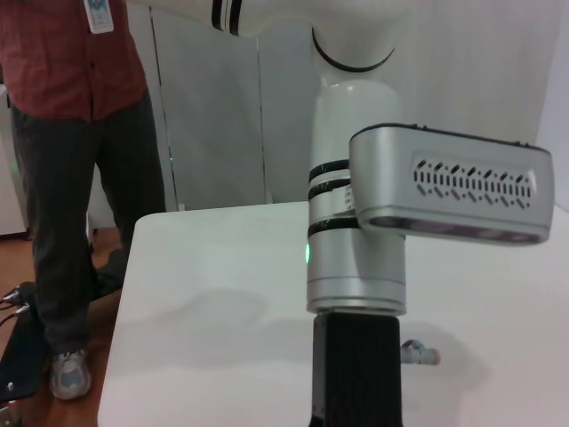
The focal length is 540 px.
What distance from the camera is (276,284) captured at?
0.576m

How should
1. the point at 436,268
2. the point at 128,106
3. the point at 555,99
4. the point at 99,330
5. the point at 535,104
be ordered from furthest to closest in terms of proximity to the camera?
1. the point at 99,330
2. the point at 128,106
3. the point at 535,104
4. the point at 555,99
5. the point at 436,268

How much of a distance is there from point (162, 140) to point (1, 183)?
566 mm

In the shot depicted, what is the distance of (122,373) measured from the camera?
1.494ft

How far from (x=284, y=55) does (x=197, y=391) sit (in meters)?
1.484

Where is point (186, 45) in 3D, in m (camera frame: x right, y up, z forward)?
(-0.328, 0.534, 1.704)

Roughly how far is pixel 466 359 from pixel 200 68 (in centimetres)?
147.6

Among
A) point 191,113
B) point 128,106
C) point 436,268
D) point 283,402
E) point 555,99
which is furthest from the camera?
point 191,113

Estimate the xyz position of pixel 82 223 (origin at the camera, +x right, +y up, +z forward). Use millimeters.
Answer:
(-480, -19, 1251)

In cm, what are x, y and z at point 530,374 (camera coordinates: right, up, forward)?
(19.9, -13.3, 45.2)

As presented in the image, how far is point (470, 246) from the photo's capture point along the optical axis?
65.0cm

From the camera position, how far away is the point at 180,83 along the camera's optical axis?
176.3cm

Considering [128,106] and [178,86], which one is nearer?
[128,106]

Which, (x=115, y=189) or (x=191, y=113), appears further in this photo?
(x=191, y=113)

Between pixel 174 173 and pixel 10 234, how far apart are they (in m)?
0.636

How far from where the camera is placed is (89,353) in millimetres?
1453

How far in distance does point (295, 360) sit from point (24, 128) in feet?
2.875

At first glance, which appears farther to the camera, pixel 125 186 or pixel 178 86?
pixel 178 86

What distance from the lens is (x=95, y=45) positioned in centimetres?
107.1

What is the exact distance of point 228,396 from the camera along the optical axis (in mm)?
430

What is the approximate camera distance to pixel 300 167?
1960mm

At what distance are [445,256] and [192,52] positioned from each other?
132.2cm

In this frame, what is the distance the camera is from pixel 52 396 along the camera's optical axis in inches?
52.99
